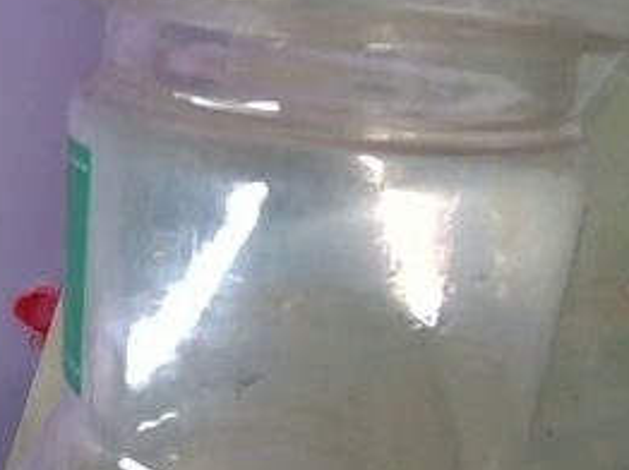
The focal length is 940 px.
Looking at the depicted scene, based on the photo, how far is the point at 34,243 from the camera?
705 millimetres

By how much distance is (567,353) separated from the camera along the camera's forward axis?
0.313 meters

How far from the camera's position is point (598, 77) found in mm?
329

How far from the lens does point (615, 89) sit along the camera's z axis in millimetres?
332

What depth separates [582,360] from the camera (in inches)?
12.13

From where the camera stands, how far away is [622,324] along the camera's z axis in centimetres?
30.2

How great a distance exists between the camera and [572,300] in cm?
31.9
